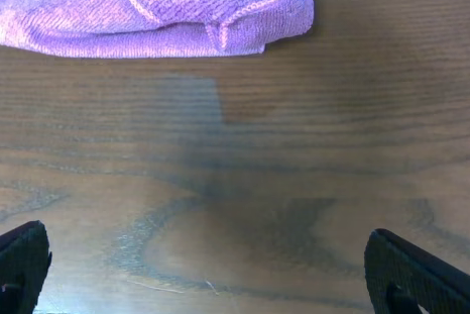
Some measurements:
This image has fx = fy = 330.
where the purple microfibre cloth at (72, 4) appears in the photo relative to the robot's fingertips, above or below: above
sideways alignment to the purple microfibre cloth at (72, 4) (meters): 0.079 to the left
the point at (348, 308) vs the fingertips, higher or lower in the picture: lower
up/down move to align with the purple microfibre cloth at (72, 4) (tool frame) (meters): 0.060 up
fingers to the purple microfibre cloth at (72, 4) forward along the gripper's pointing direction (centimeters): 13.4
